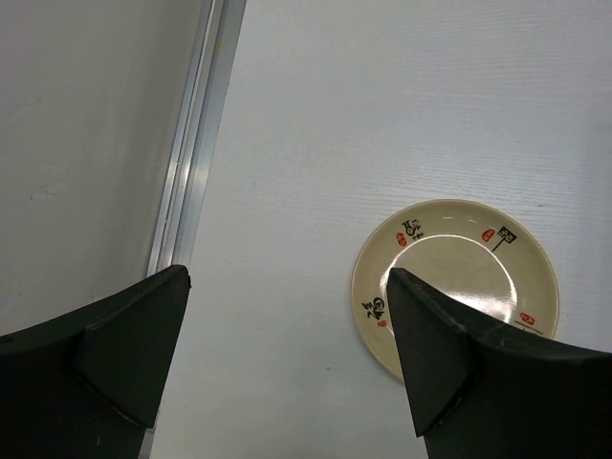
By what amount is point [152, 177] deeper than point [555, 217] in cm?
around 14.2 centimetres
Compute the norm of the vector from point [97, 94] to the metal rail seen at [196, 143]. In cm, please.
around 11.4 centimetres
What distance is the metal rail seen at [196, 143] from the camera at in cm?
around 43.6 centimetres
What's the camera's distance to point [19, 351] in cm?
around 6.6 centimetres
